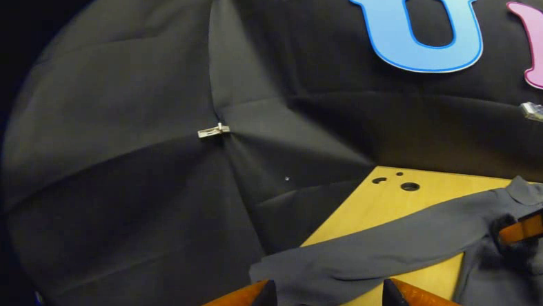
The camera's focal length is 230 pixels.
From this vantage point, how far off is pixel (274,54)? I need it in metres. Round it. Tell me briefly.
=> Approximately 0.65 m.
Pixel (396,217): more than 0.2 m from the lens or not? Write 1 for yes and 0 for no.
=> 1
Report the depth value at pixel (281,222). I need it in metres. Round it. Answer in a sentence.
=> The depth is 0.71 m.
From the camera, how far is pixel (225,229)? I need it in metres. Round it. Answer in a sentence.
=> The camera is 0.63 m from pixel (225,229).
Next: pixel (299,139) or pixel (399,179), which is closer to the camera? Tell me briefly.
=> Pixel (399,179), I think.
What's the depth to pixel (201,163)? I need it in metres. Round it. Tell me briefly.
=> 0.61 m, roughly.
